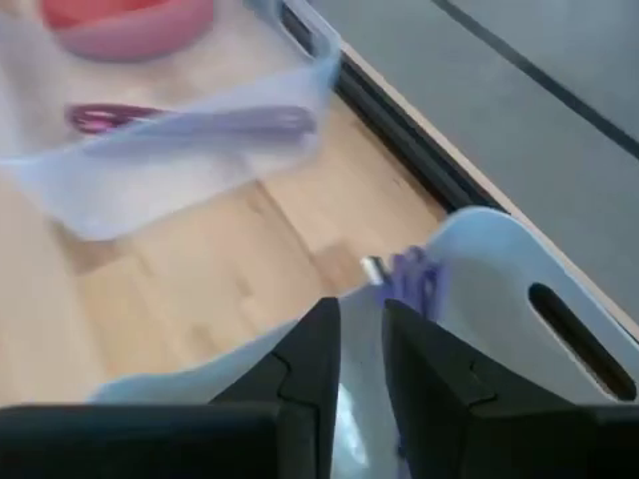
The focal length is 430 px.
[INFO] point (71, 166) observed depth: 8.1 inches.
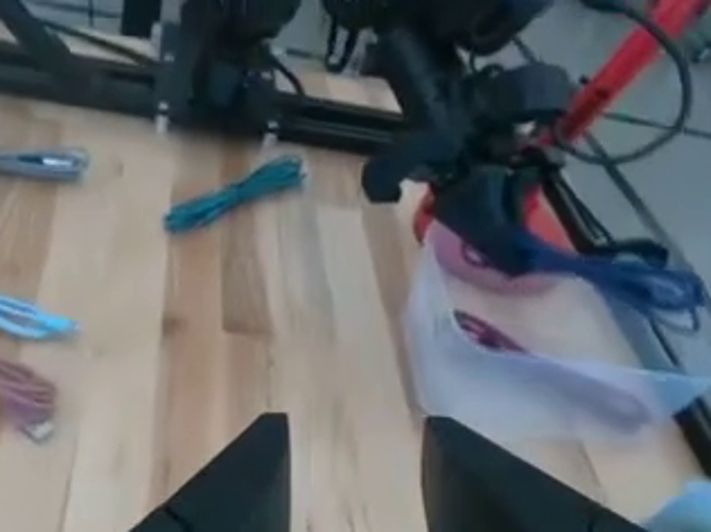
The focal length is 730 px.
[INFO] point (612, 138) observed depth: 141.2 inches.
